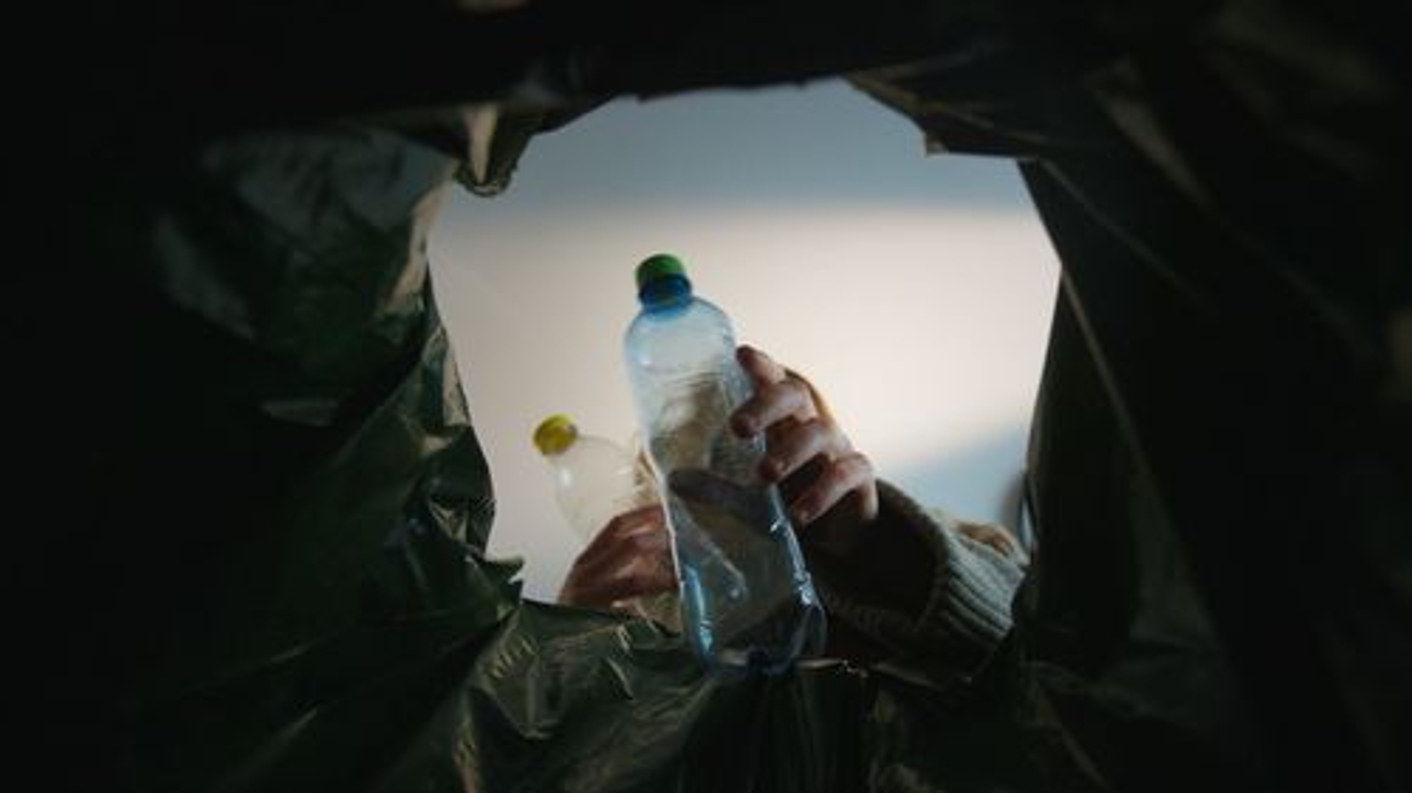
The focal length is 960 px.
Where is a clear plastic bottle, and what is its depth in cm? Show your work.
Position in the image: (715, 483)
Edges: (650, 258), (769, 673)
Size in pixels = sqrt((769 - 650)^2 + (673 - 258)^2) = 432 px
Real size ≈ 21.5 cm
Distance from the camera = focal length * real size / size in pixels = 960 * 21.5 / 432 = 47.8 cm
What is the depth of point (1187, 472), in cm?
24.2
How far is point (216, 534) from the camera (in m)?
0.270
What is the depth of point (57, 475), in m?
0.245
